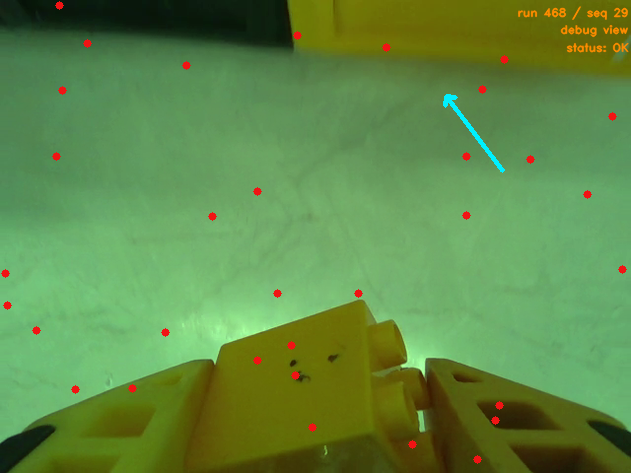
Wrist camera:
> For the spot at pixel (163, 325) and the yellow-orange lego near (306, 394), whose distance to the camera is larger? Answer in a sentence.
Ranking the spot at pixel (163, 325) and the yellow-orange lego near (306, 394) by depth, the farther comes out as the spot at pixel (163, 325).
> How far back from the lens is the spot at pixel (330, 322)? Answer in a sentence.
The range from the camera to the spot at pixel (330, 322) is 85 mm.
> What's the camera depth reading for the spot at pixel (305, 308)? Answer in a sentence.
Looking through the camera, the spot at pixel (305, 308) is about 193 mm away.
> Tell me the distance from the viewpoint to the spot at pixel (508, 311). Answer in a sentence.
The camera depth at the spot at pixel (508, 311) is 173 mm.
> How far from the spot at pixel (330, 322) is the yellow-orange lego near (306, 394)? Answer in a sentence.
The distance separating the yellow-orange lego near (306, 394) and the spot at pixel (330, 322) is roughly 18 mm.
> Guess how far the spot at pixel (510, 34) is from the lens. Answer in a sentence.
The z-distance from the camera to the spot at pixel (510, 34) is 120 mm.
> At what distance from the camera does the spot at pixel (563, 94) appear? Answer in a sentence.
The camera is separated from the spot at pixel (563, 94) by 152 mm.
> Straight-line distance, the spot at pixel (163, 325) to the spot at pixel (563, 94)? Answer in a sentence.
Between the spot at pixel (163, 325) and the spot at pixel (563, 94), the distance is 217 mm.
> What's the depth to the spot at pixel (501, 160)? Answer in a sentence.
The range from the camera to the spot at pixel (501, 160) is 161 mm.
